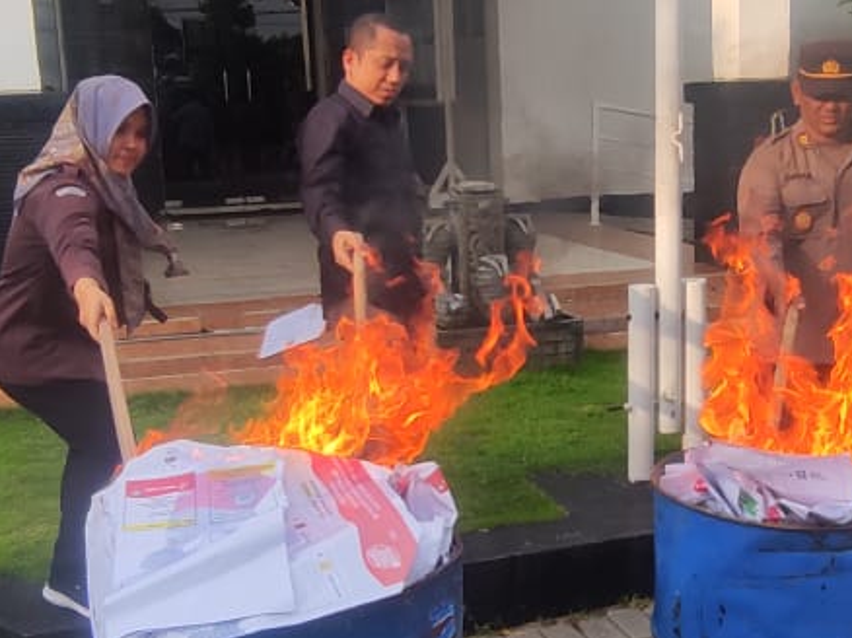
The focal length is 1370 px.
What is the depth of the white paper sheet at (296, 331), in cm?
327.1
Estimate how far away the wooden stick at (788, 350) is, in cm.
378.0
